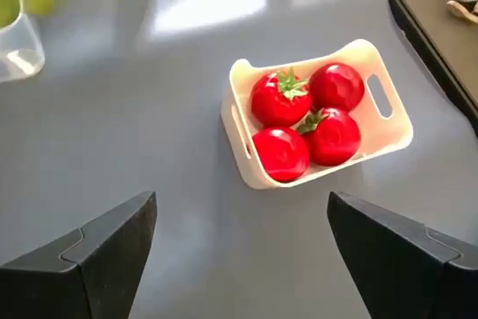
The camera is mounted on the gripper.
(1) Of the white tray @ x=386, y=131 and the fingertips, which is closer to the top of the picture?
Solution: the white tray @ x=386, y=131
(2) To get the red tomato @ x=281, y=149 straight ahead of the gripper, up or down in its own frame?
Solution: down
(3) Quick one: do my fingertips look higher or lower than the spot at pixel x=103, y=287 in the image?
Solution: higher
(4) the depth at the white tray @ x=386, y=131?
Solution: 35.1 cm
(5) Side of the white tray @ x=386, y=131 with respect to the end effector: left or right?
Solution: right
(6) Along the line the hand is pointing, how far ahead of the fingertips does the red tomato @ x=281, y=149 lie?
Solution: 18.7 cm
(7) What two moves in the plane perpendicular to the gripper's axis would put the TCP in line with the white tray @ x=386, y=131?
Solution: right: 18.9 cm, then down: 3.5 cm
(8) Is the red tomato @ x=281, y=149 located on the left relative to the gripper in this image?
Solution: nope
